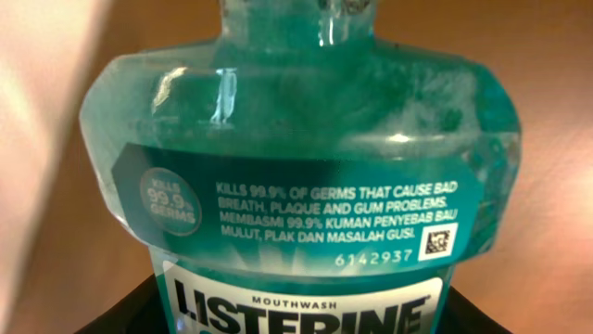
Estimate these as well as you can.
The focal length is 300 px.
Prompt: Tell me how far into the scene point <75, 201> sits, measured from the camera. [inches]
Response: 13.0

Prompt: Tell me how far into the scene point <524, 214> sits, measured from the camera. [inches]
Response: 9.0

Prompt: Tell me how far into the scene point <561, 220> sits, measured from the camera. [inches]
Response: 8.8

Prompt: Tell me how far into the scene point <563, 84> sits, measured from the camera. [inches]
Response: 8.5

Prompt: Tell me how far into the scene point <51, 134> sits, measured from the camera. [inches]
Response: 11.3

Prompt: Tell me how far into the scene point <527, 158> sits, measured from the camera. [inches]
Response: 8.8

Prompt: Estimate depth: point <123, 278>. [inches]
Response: 12.8

